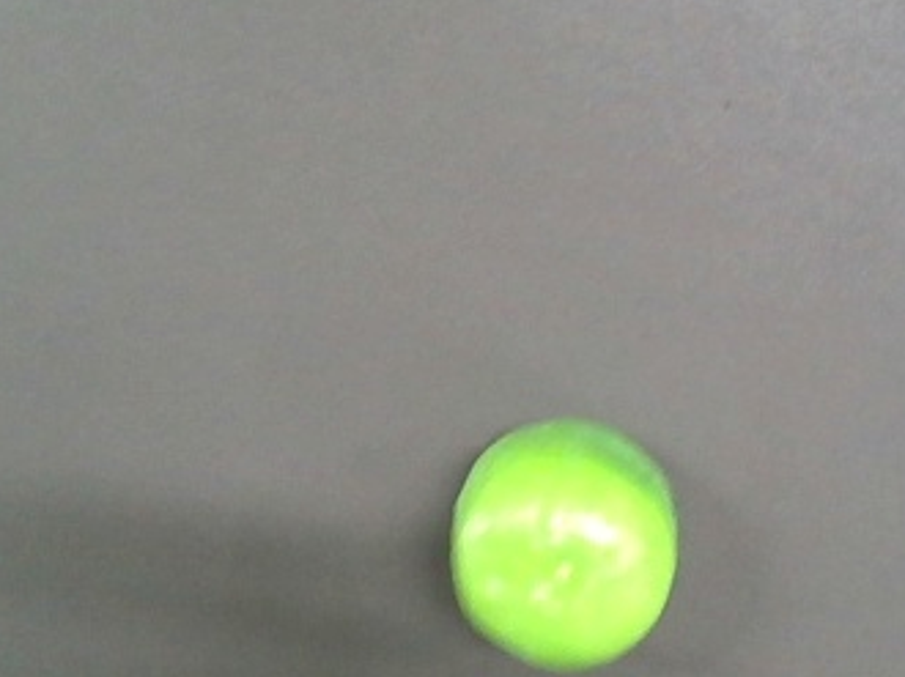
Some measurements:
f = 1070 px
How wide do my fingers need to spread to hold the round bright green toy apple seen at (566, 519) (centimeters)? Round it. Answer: approx. 7 cm
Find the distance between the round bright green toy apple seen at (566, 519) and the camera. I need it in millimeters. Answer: approx. 315 mm
